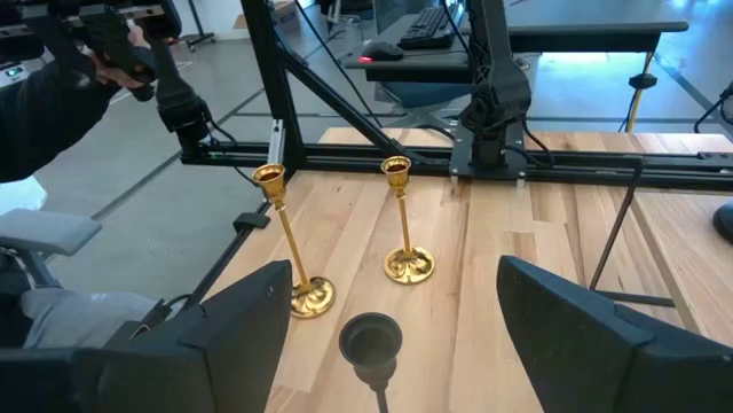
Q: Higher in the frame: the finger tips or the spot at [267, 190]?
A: The spot at [267, 190].
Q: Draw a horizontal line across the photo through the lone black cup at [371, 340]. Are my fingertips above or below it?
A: Above.
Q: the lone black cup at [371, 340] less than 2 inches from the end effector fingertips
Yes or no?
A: No.
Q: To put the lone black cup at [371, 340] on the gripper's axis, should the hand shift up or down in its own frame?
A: Down.
